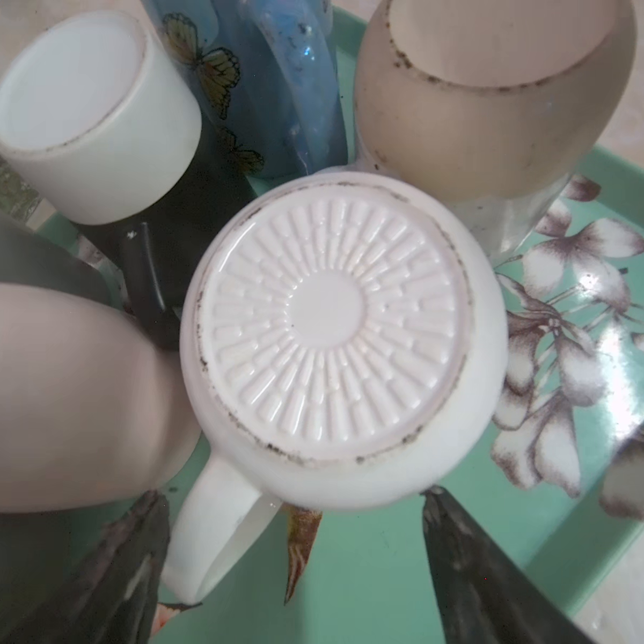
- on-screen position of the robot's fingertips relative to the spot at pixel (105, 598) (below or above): above
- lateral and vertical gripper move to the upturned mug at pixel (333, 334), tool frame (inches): right by 0.4, up by 1.6
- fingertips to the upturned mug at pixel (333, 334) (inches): 1.8
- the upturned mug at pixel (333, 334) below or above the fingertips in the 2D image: above
